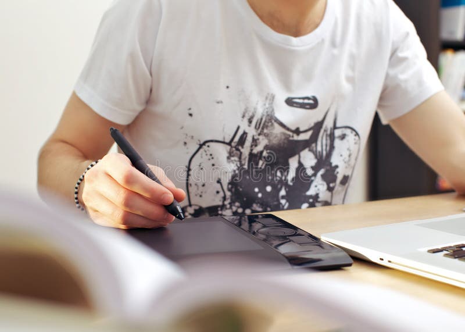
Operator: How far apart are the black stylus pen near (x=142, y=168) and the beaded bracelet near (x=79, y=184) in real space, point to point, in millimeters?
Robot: About 115 mm
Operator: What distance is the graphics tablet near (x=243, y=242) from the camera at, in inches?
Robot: About 30.3 in
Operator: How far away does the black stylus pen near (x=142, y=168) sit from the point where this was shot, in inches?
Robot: About 32.8 in
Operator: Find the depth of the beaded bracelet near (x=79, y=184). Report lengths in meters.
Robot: About 0.905 m
